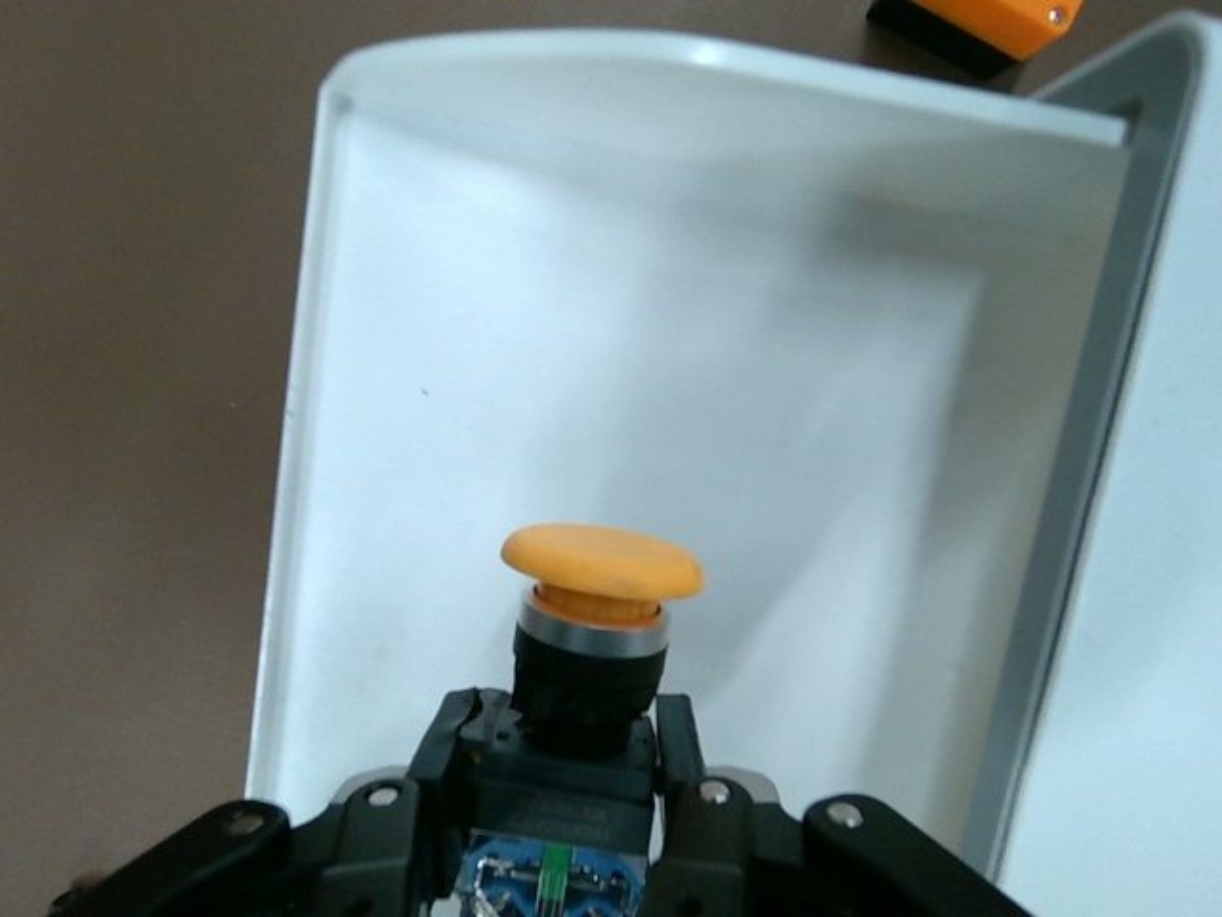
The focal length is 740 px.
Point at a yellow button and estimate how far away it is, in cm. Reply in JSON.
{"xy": [600, 574], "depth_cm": 14.0}
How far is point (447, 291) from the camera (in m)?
0.193
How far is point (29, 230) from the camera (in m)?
0.383
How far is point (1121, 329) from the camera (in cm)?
12.8
